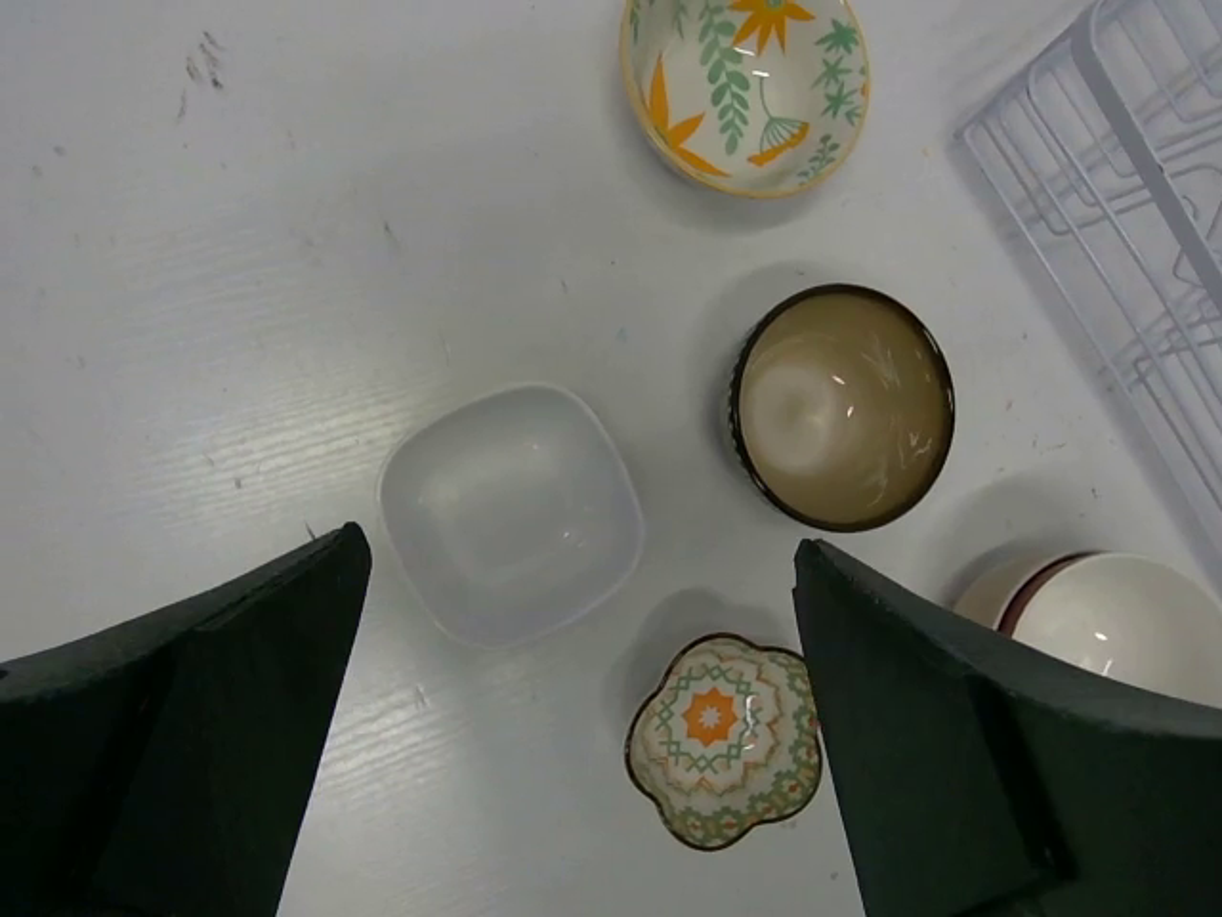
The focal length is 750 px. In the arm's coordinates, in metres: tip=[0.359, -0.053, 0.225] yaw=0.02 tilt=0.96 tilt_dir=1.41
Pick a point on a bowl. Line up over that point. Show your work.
Bowl: pixel (510, 511)
Where the gripper would land: (493, 525)
Gap right in the picture ≈ 0.008 m
Gap up in the picture ≈ 0.007 m
Picture right, in the arm's axes = (cos(yaw), sin(yaw)) = (cos(0.02), sin(0.02)) = (1.000, 0.020)
Picture up, in the arm's axes = (-sin(yaw), cos(yaw)) = (-0.020, 1.000)
Move = gap right · picture right + gap up · picture up = 0.008 · (1.000, 0.020) + 0.007 · (-0.020, 1.000) = (0.008, 0.007) m
New position = tip + move = (0.359, -0.053) + (0.008, 0.007) = (0.367, -0.046) m
Distance to move = √(0.008² + 0.007²) = 0.011 m
Lined up to begin with (within 0.02 m)? 0.011 < 0.02, so yes
